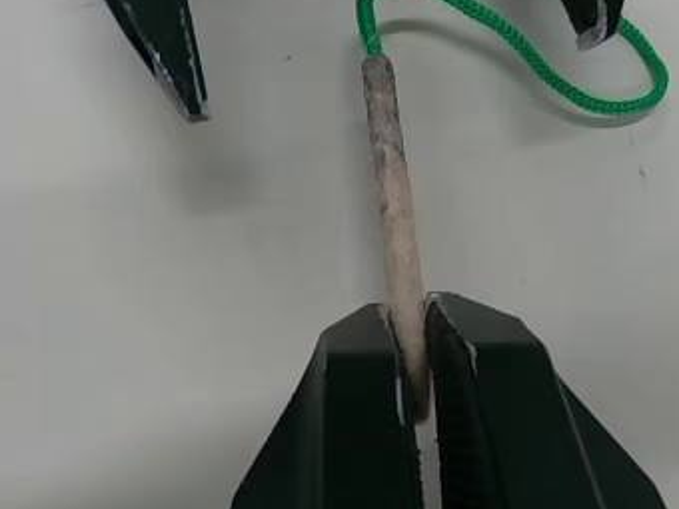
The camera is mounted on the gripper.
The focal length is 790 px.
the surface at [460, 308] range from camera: 9.2 centimeters
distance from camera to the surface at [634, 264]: 12.5 centimeters
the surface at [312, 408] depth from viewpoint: 7.2 centimeters
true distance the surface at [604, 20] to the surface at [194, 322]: 7.2 centimeters
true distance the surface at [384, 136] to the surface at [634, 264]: 4.5 centimeters
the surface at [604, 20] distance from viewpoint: 10.9 centimeters
